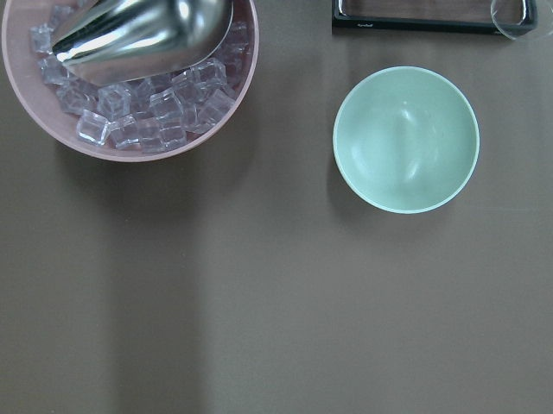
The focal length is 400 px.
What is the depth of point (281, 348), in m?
0.407
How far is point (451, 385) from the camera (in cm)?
41.5
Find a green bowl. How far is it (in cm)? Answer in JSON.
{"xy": [408, 138], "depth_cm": 41.3}
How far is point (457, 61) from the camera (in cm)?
42.8
